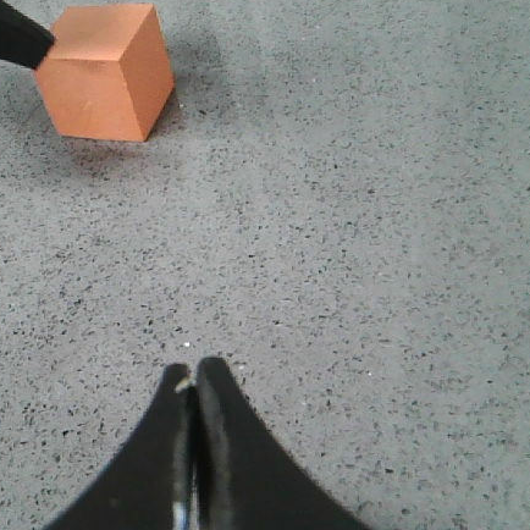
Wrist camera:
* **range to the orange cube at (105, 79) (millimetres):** 348
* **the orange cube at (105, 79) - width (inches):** 3.5
